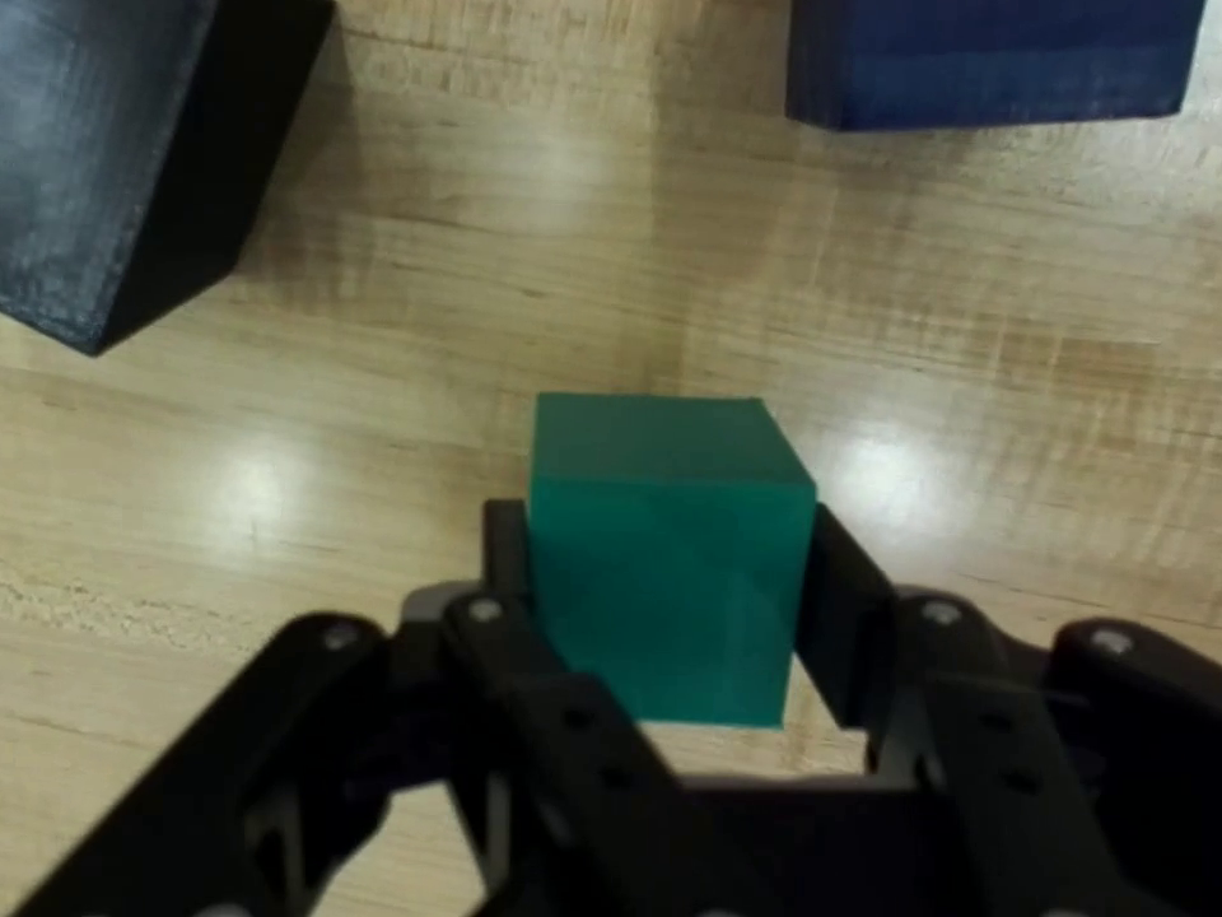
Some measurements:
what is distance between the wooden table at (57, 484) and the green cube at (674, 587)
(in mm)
roughly 178 millimeters
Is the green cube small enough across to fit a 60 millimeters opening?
yep
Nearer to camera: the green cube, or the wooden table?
the green cube
